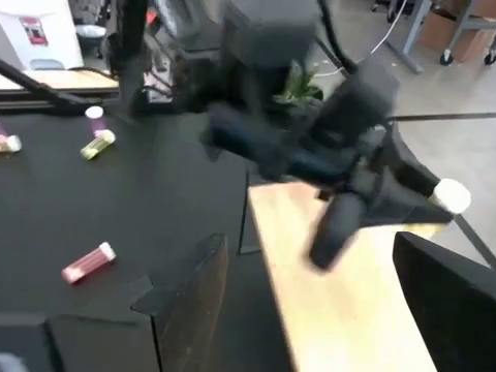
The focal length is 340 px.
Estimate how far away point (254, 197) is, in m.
0.410
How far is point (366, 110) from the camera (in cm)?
22.4
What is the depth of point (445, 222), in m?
0.269
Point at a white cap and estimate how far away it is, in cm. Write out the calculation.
Location: (452, 195)
Edge pixels: (436, 187), (468, 205)
Size in the image = √((468 − 436)² + (205 − 187)²) = 37 px
Real size ≈ 2.8 cm
Distance from the camera = focal length × real size ÷ size in the image = 340 × 2.8 ÷ 37 = 25.7 cm
